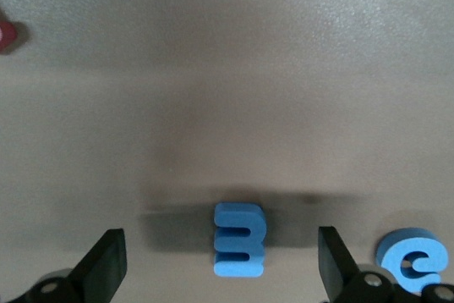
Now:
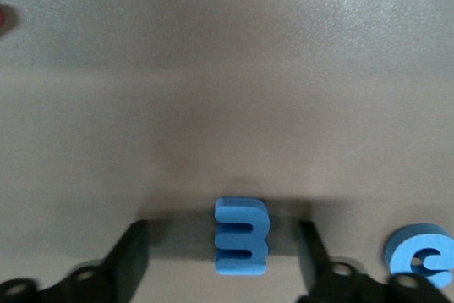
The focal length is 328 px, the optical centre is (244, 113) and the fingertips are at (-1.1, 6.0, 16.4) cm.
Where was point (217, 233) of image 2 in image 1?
[217, 236]
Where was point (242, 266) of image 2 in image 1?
[240, 268]
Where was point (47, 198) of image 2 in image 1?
[48, 197]
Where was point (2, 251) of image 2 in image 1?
[3, 244]
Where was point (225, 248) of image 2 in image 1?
[223, 251]
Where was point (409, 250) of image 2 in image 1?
[399, 253]
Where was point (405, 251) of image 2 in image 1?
[395, 254]
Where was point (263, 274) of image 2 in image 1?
[260, 276]
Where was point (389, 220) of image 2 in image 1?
[380, 224]
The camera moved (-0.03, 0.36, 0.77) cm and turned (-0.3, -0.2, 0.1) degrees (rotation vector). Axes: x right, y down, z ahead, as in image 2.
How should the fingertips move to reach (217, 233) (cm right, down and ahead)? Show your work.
Same point in image 1: (217, 236)
Lens distortion: small
With the camera's turn undone = (217, 236) rotated by (0.3, 0.2, -0.1) degrees = (218, 234)
Shift in x = 218 - 217 = 1 px, too small to triangulate
Estimated depth: about 14.3 cm
Right of the camera = (x - centre x) * depth / focal length = (217 - 244) * 14.3 / 328 = -1.2 cm
Down from the camera = (y - centre y) * depth / focal length = (233 - 113) * 14.3 / 328 = 5.2 cm
Offset = (right, down, depth) - fingertips = (-1.2, 5.2, 14.3) - (-1.1, 6.0, 16.4) = (-0.1, -0.8, -2.1) cm
Between the fingers? yes
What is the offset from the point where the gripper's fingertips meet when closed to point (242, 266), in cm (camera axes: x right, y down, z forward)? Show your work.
Same point in image 1: (240, 268)
Lens distortion: small
With the camera's turn undone = (240, 268) rotated by (0.3, 0.2, -0.1) degrees = (241, 266)
Shift in x = 241 - 242 = -1 px, too small to triangulate
Estimated depth: about 14.7 cm
Right of the camera = (x - centre x) * depth / focal length = (242 - 244) * 14.7 / 328 = -0.1 cm
Down from the camera = (y - centre y) * depth / focal length = (266 - 113) * 14.7 / 328 = 6.9 cm
Offset = (right, down, depth) - fingertips = (-0.1, 6.9, 14.7) - (-1.1, 6.0, 16.4) = (1.0, 0.9, -1.7) cm
Between the fingers? yes
